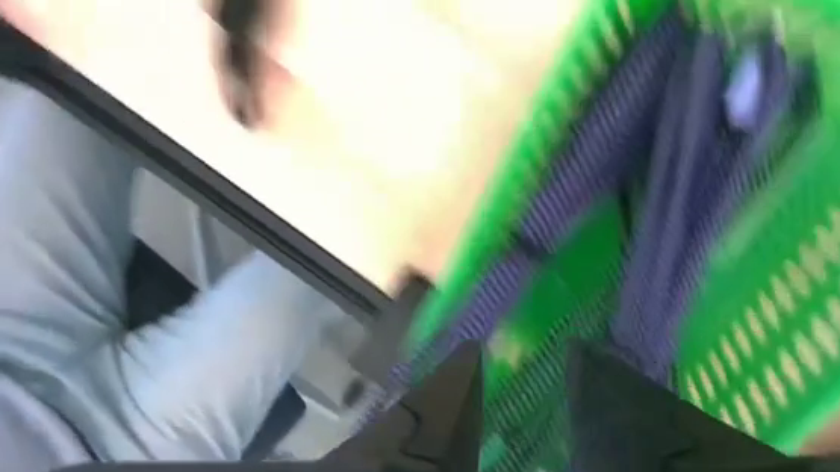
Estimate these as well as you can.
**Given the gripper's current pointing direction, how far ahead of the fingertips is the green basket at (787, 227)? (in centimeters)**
I'd say 7.5 centimeters.

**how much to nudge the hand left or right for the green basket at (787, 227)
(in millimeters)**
Estimate: 99 millimeters to the right.

